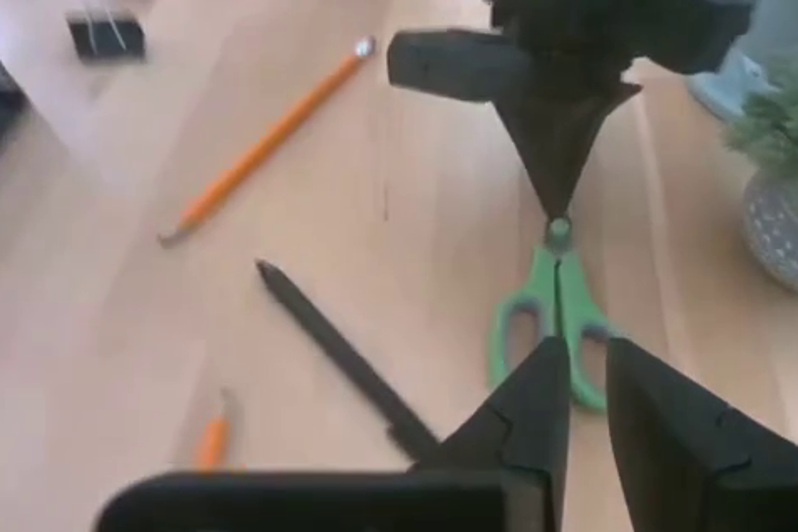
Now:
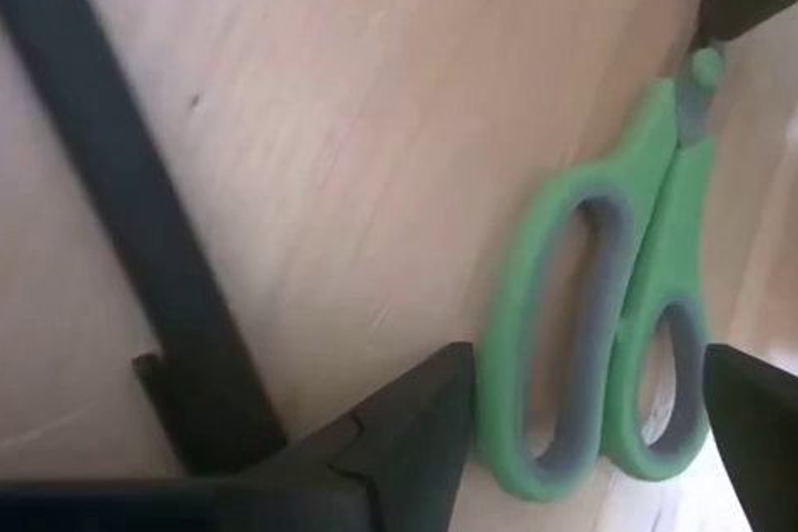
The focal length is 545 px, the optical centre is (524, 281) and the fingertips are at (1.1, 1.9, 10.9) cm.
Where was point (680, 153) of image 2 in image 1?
[559, 266]
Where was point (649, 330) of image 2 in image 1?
[578, 341]
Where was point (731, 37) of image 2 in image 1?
[565, 208]
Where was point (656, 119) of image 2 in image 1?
[537, 260]
